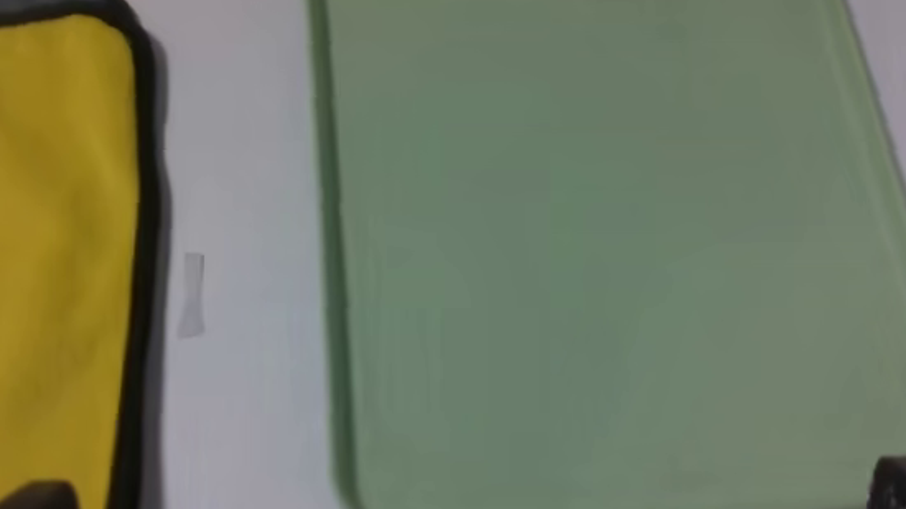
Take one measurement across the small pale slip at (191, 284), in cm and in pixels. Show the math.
Real size ≈ 3.9 cm
Endpoints: (191, 252), (191, 336)
Size in the image = 336 - 252 = 84 px
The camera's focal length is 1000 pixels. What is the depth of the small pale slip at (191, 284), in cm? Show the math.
Distance from the camera = focal length · real size / size in the image = 1000 · 3.9 / 84 = 46.4 cm
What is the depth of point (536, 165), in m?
0.465
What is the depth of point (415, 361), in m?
0.429
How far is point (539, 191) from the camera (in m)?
0.460
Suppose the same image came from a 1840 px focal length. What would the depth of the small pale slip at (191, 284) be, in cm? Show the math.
Distance from the camera = focal length · real size / size in the image = 1840 · 3.9 / 84 = 85.4 cm
